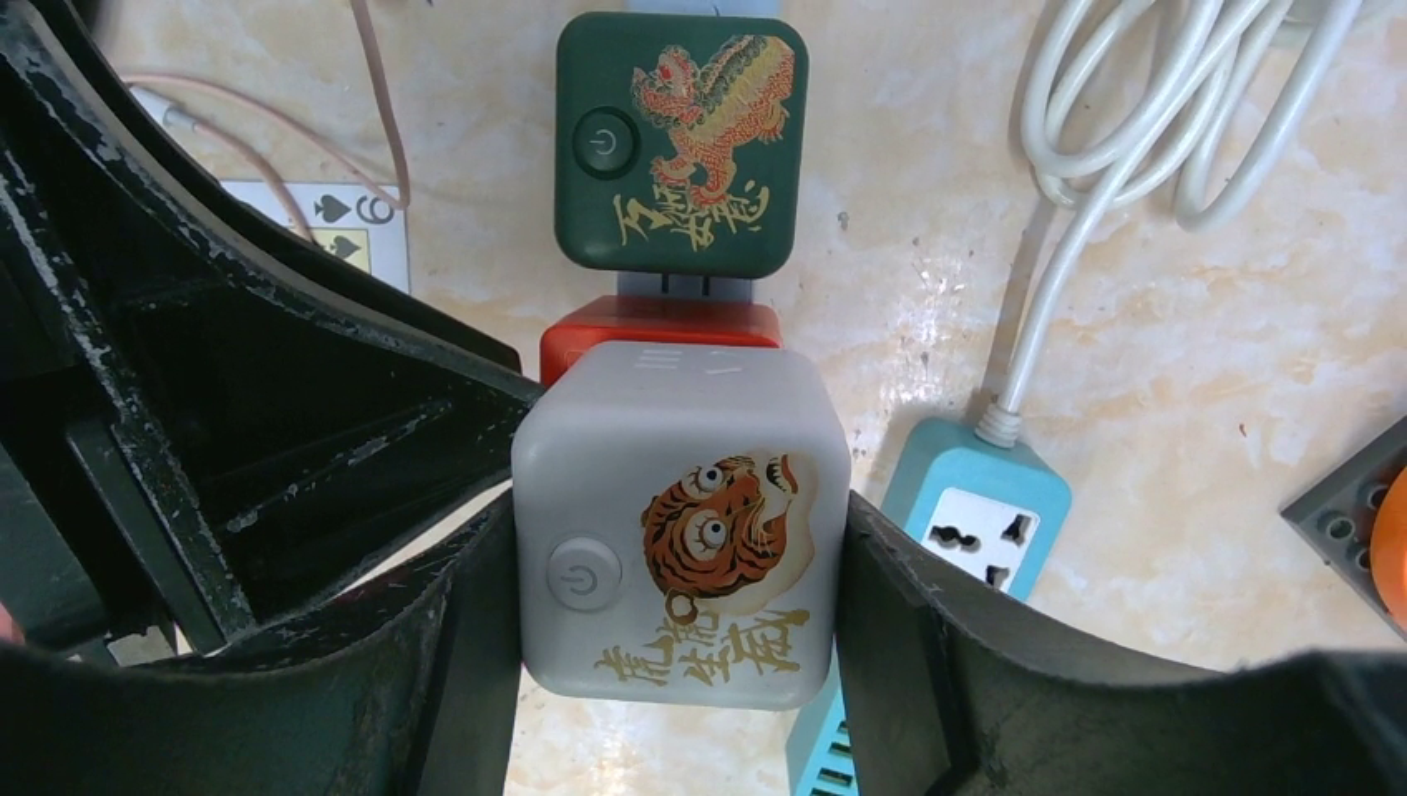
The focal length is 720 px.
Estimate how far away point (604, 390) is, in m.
0.12
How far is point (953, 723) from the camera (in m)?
0.08
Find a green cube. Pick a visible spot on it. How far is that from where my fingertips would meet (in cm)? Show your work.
Where the fingertips would meet: pixel (684, 502), depth ≈ 14.9 cm
Green cube: pixel (681, 87), depth ≈ 15.7 cm
Ahead = object depth - fingertip depth = 15.7 - 14.9 = 0.8 cm
Right of the fingertips ≈ -0.1 cm
Down from the fingertips ≈ -9.0 cm
Distance = √(ahead² + right² + down²) = √(0.8² + (-0.1)² + (-9.0)²) = 9.0 cm
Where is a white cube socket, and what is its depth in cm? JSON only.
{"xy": [681, 455], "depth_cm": 11.5}
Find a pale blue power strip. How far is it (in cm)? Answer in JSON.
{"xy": [949, 460], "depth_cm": 23.1}
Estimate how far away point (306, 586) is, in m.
0.14
